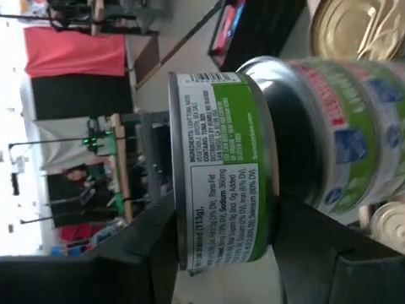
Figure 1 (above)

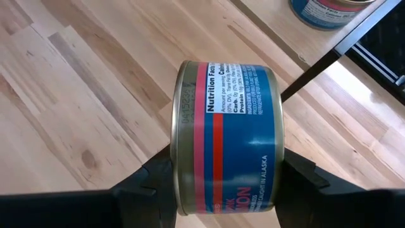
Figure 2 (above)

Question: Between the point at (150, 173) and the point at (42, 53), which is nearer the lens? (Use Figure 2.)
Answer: Pretty sure it's the point at (150, 173).

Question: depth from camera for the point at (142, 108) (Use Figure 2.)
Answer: 0.333m, roughly.

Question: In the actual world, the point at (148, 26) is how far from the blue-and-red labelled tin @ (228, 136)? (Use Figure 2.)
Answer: My estimate is 0.362m.

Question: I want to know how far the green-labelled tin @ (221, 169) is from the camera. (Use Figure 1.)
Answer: The depth is 0.084m.

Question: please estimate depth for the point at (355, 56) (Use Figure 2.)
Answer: That's 0.397m.

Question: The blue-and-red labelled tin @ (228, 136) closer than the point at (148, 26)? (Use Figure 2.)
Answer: Yes

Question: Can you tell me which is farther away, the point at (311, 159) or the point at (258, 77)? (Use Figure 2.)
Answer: My answer is the point at (311, 159).

